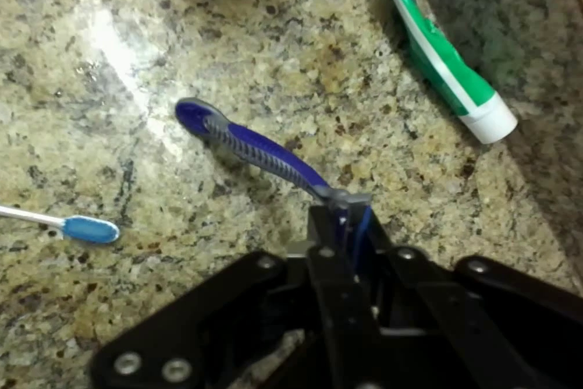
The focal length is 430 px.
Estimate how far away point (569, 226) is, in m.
0.29
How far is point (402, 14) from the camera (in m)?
0.26
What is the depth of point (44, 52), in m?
0.22
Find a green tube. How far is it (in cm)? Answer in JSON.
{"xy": [447, 57], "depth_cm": 26.2}
